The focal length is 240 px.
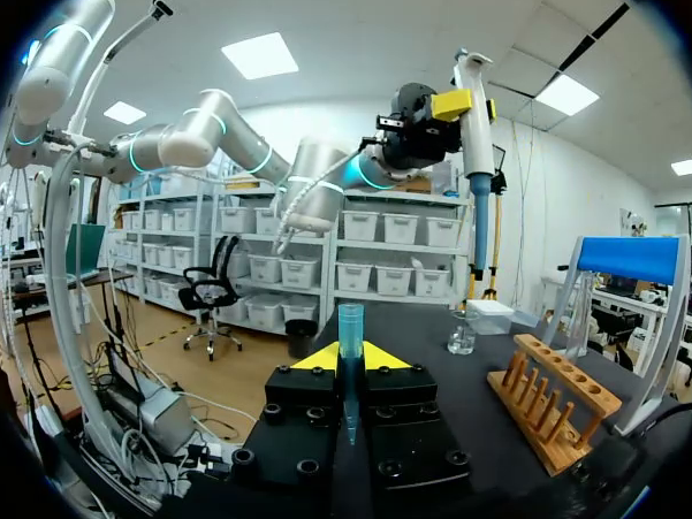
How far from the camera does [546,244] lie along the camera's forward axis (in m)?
2.151

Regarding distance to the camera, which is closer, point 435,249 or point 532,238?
point 435,249

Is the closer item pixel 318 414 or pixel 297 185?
pixel 318 414

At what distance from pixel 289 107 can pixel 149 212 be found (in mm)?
2173

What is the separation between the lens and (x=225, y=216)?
6.690ft

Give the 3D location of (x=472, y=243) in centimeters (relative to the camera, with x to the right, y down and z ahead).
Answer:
(102.9, -12.9, 178.7)

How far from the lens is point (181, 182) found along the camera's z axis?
2.189 m

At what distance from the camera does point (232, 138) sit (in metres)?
0.482

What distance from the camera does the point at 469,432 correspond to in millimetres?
214

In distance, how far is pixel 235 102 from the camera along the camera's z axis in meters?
2.413

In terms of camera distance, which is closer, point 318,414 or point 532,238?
point 318,414

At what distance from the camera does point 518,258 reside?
2186 millimetres

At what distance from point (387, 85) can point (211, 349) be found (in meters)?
2.962

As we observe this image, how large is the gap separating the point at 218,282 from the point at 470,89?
71.94 inches

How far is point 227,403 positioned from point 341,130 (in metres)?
2.656

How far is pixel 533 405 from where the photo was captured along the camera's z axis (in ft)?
0.628

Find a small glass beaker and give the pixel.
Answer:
(462, 333)

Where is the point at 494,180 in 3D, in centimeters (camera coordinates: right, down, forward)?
(132.4, -70.9, 179.7)

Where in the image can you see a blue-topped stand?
(629, 257)
